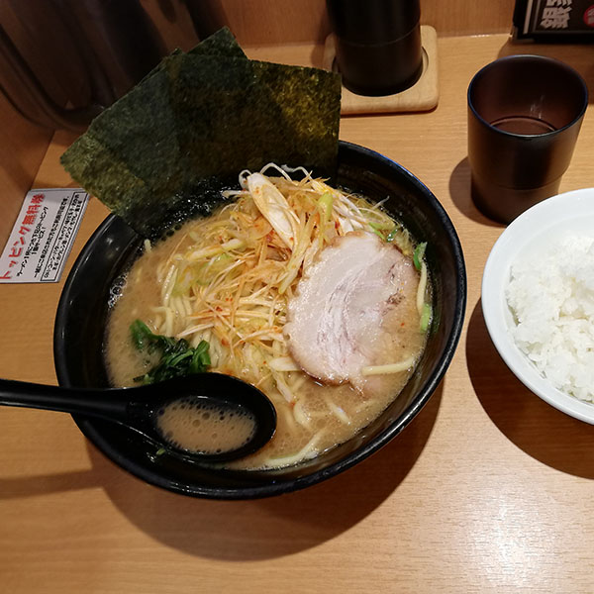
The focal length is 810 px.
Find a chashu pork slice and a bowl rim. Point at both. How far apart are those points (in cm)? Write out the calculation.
Chashu pork slice: at (351, 308), depth ≈ 45.0 cm
Bowl rim: at (318, 473), depth ≈ 37.0 cm
Difference across the image ≈ 7.8 cm
Depth difference = 45.0 - 37.0 = 8.0 cm
Total distance = √(difference across the image² + depth difference²) = √(7.8² + 8.0²) = 11.2 cm
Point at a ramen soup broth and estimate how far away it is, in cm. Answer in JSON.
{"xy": [233, 333], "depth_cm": 44.6}
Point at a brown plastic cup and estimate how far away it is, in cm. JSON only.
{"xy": [522, 131], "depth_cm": 49.4}
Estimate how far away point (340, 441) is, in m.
0.418
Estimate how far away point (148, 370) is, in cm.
45.7
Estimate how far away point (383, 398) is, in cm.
42.5
